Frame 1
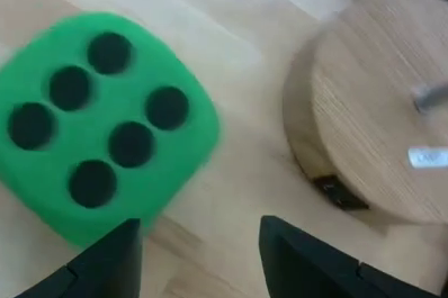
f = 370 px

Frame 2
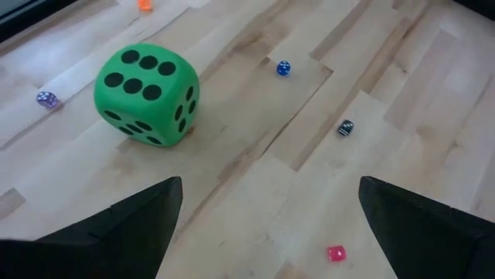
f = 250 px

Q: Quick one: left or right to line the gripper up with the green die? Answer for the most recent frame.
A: left
